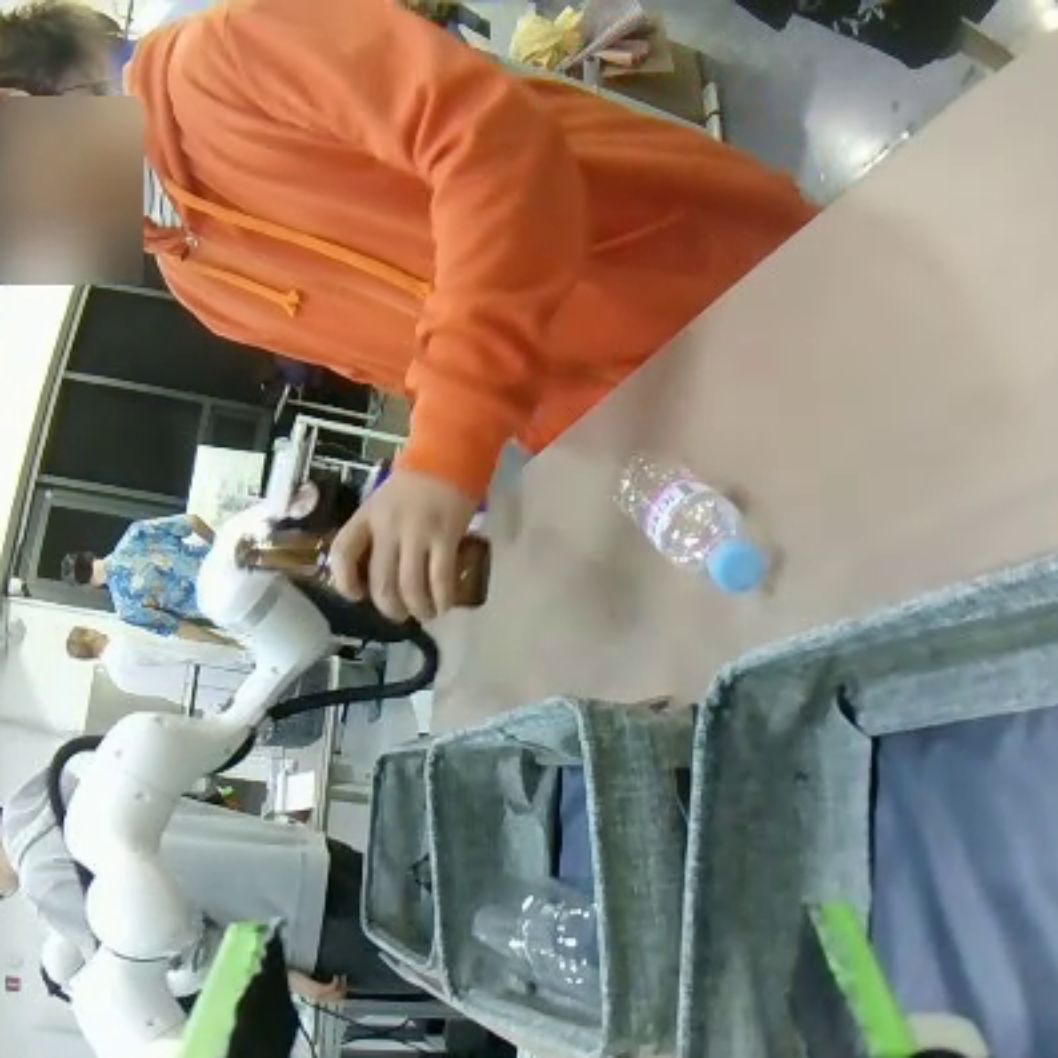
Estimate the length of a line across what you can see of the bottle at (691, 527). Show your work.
Real span ≈ 5.1 cm
Endpoints: (669, 559), (715, 494)
Span in the image = √((715 − 669)² + (559 − 494)²) = 80 px
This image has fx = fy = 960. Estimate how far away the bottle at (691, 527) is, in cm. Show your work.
Depth = focal length × real span ÷ span in the image = 960 × 5.1 ÷ 80 = 61.2 cm
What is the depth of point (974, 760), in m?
0.394
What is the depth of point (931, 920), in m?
0.403
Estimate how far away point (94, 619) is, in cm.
537.1
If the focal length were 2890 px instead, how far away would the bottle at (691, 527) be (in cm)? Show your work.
Depth = focal length × real span ÷ span in the image = 2890 × 5.1 ÷ 80 = 184.2 cm
